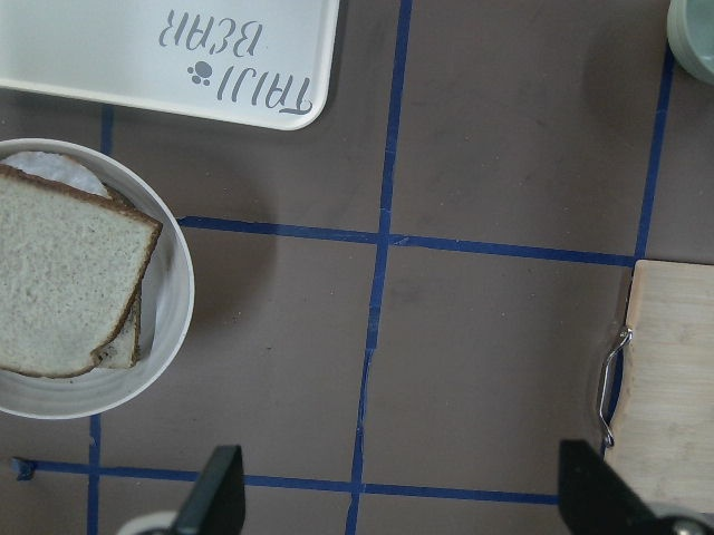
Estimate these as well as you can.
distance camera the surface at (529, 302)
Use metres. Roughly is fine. 0.47
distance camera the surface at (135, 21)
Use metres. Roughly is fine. 0.42
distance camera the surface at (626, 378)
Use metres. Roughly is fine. 0.48
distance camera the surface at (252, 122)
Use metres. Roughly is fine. 0.43
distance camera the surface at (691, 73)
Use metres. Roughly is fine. 0.43
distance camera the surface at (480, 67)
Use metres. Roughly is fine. 0.44
